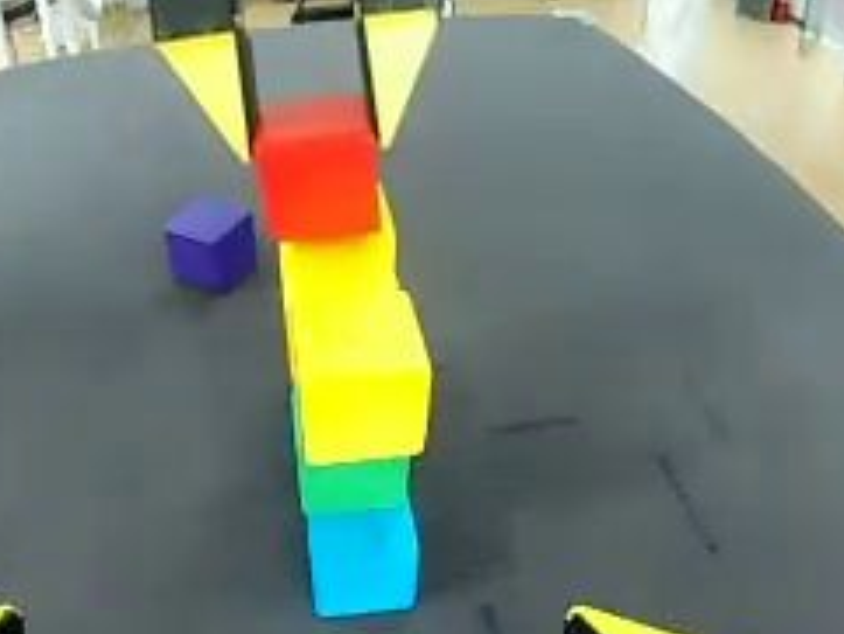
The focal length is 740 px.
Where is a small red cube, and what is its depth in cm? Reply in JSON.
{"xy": [316, 173], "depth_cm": 18.6}
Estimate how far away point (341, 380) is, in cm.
16.7
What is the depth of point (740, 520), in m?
0.23
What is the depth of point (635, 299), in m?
0.33
